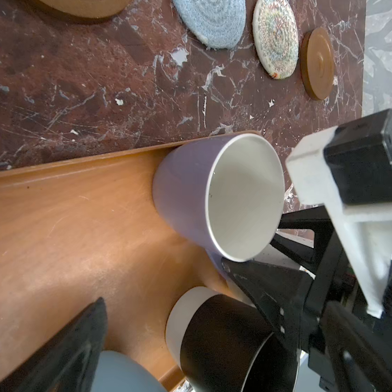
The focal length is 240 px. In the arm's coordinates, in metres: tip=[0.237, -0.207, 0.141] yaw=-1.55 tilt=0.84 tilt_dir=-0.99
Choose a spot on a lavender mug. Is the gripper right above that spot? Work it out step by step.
Lavender mug: at (188, 190)
Spot straight below the gripper: (99, 242)
Offset right in the picture ≈ 0.038 m
Offset up in the picture ≈ 0.040 m
Picture right, in the arm's axes = (cos(yaw), sin(yaw)) = (cos(-1.55), sin(-1.55)) = (0.021, -1.000)
Picture up, in the arm's axes = (-sin(yaw), cos(yaw)) = (1.000, 0.021)
Move = offset right × picture right + offset up × picture up = 0.038 × (0.021, -1.000) + 0.040 × (1.000, 0.021) = (0.041, -0.037) m
Goal = tip + move = (0.237, -0.207) + (0.041, -0.037) = (0.278, -0.244) m
Distance to move = √(0.041² + (-0.037)²) = 0.055 m
Lined up (within 0.02 m)? 0.055 ≥ 0.02, so no
